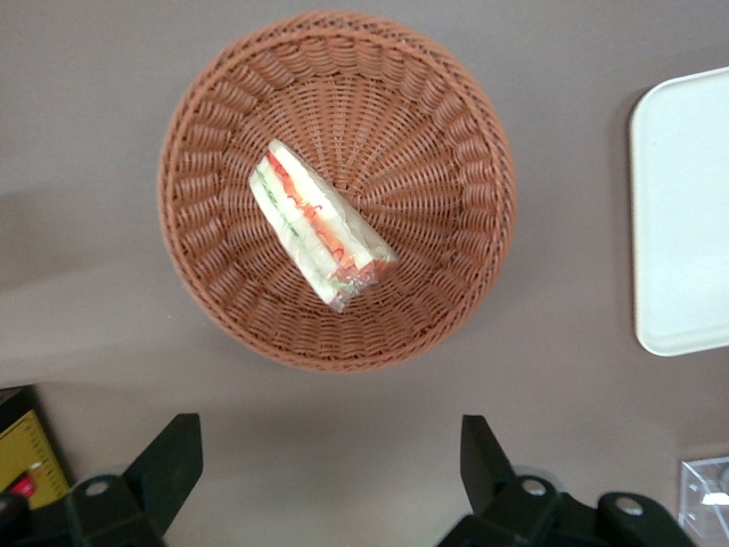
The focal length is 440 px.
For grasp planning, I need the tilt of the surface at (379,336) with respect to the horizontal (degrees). roughly 59°
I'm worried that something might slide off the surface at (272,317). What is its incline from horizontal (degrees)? roughly 60°
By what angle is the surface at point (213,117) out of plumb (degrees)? roughly 29°
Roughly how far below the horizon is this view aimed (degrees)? roughly 73°
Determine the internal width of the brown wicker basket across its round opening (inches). roughly 10.7 inches
